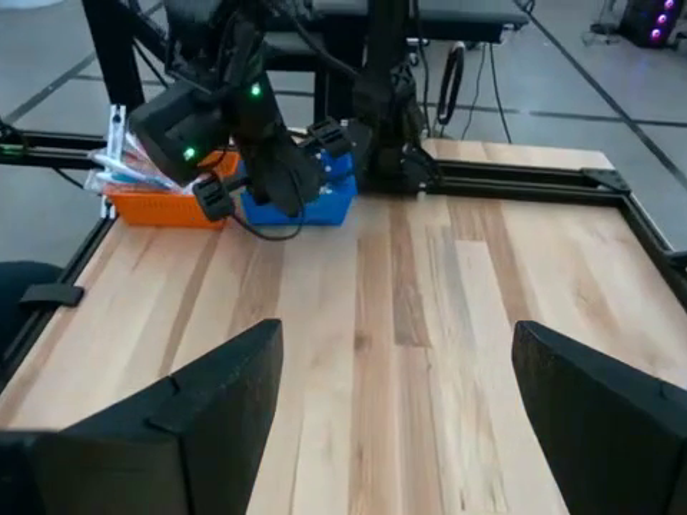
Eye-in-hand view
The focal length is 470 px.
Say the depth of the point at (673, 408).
64 millimetres.
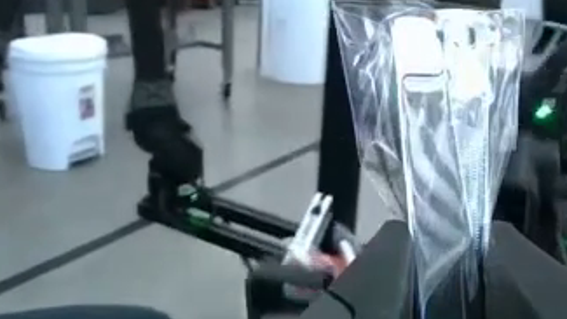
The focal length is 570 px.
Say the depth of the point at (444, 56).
101 millimetres.
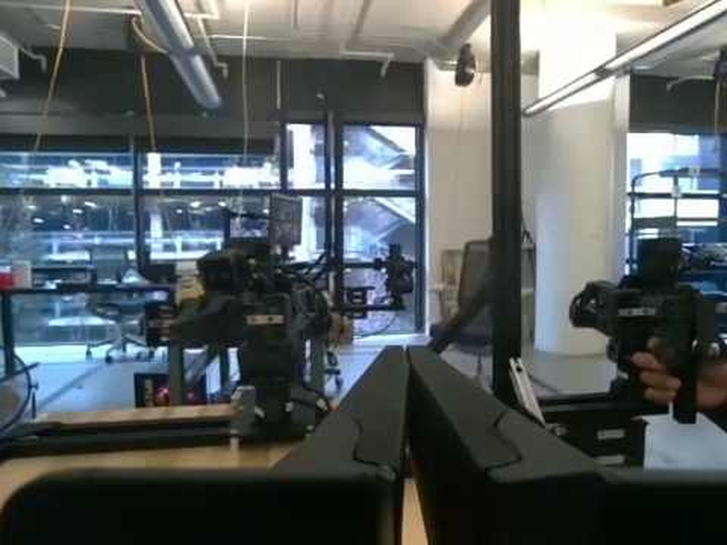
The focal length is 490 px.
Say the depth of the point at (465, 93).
4424 millimetres.
